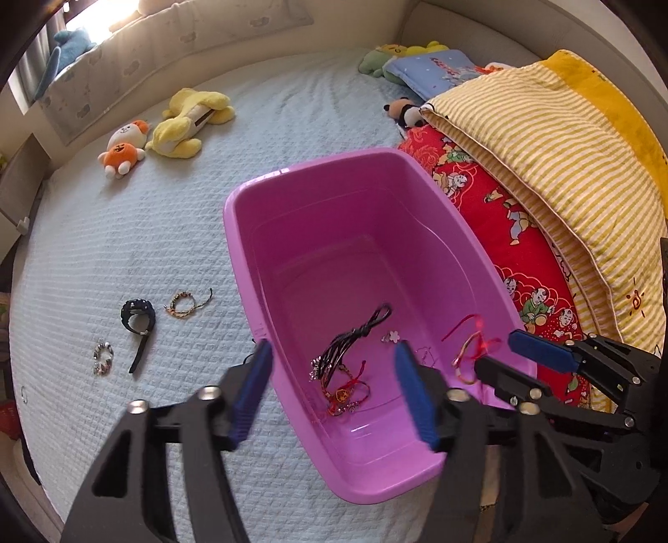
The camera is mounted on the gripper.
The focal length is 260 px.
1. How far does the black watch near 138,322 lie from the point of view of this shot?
Roughly 366 mm
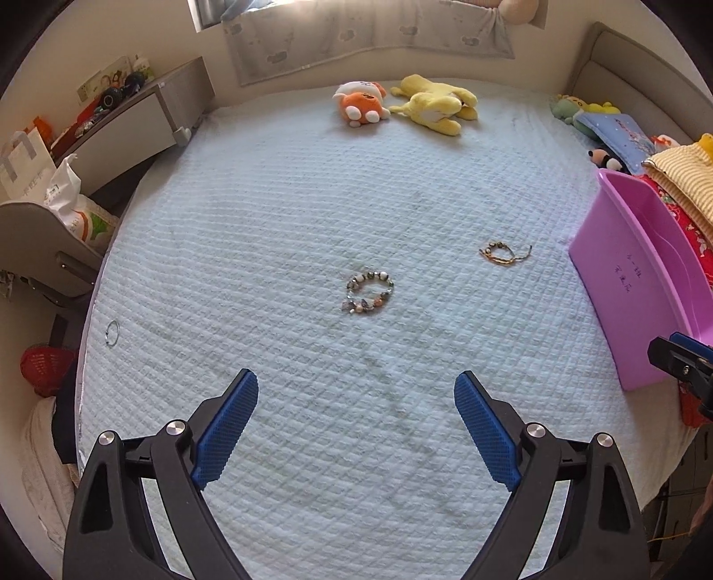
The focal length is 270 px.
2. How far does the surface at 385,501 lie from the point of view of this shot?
Roughly 251 mm
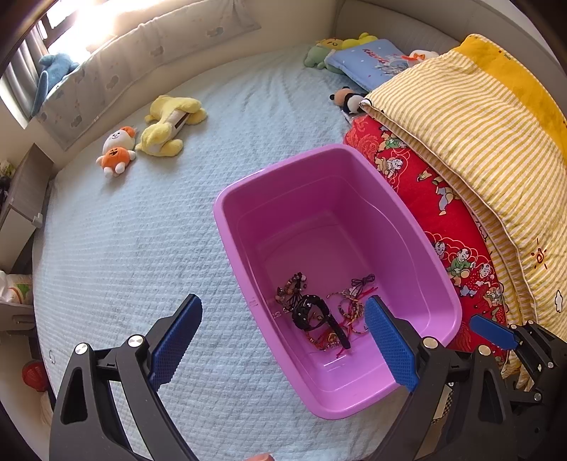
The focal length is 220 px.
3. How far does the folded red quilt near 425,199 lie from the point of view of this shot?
Roughly 296 mm
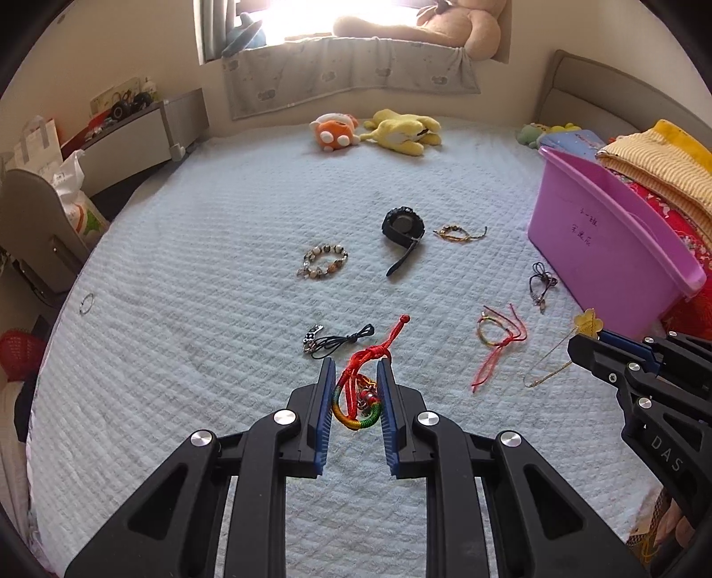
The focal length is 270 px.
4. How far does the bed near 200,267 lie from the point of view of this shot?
Roughly 391 mm
